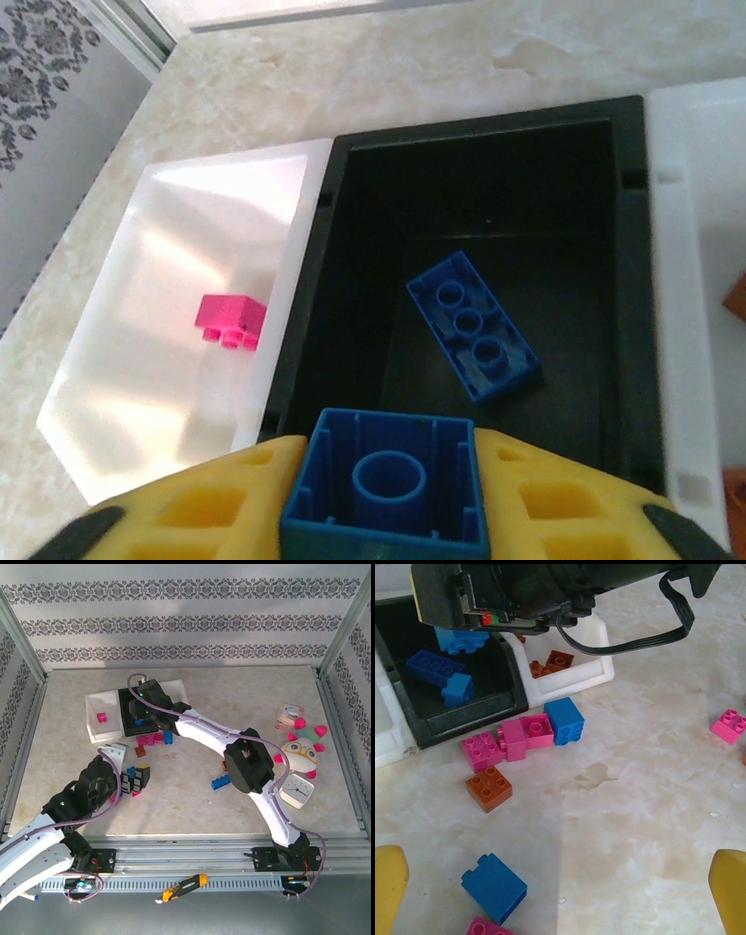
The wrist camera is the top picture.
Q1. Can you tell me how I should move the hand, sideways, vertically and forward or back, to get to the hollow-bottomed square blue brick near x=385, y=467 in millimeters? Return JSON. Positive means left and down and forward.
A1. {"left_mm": -2, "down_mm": 0, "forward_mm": -2}

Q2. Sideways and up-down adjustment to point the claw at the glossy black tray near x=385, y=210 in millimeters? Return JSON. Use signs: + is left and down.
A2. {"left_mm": -6, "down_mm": -8}

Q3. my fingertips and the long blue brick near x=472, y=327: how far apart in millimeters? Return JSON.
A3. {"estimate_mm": 120}

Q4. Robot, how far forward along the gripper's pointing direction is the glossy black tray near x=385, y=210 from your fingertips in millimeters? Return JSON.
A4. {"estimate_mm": 147}

